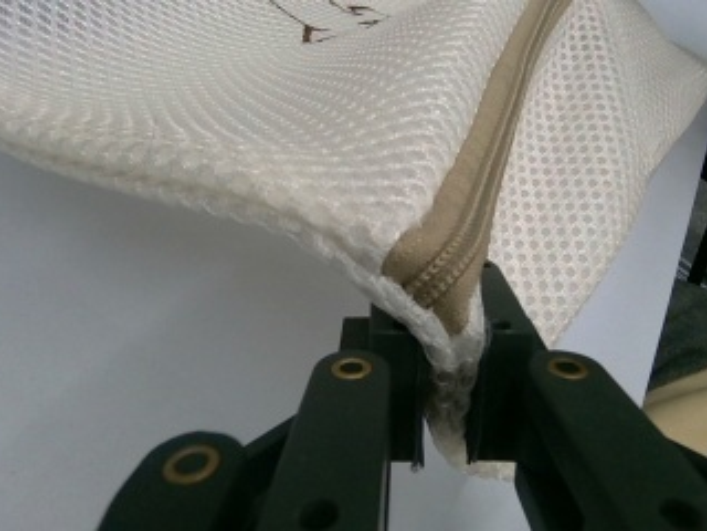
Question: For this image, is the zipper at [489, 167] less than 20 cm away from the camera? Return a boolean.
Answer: True

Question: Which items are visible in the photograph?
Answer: Mesh fabric item, gripper, pale surface

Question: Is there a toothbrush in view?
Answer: No, there is no toothbrush in view.

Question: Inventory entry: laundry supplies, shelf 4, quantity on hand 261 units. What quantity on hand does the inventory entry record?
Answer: 261 units

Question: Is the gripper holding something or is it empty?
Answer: The gripper is holding a corner of the white fabric.

